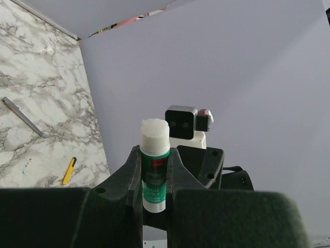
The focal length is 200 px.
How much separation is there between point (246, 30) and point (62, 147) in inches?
30.51

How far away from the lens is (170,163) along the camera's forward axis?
10.8cm

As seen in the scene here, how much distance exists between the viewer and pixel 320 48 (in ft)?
2.40

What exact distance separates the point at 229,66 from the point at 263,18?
0.22 meters

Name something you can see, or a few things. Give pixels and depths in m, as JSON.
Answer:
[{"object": "dark pen", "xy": [21, 116], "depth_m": 0.484}]

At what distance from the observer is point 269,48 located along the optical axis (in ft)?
2.50

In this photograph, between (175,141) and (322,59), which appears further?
(322,59)

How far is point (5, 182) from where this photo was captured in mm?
415

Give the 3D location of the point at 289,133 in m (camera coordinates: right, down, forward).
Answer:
(0.463, 0.027, 0.758)

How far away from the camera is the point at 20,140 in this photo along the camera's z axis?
0.47 meters

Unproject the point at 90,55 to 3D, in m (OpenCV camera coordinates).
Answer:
(-0.336, -0.312, 0.885)

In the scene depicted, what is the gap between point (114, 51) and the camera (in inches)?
34.16

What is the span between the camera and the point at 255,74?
77.3cm

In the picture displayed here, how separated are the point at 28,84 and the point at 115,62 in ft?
1.31

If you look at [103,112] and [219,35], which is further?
[103,112]

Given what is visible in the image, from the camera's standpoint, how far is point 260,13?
0.76 m

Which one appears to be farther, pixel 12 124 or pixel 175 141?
pixel 12 124

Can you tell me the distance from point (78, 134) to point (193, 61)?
51.8 centimetres
